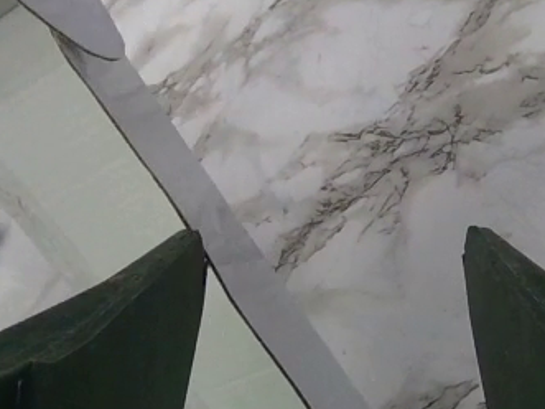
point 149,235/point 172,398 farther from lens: point 149,235
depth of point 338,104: 37.2 cm
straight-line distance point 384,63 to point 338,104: 3.6 cm
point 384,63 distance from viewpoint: 36.1 cm
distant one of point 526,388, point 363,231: point 363,231
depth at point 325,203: 36.2 cm
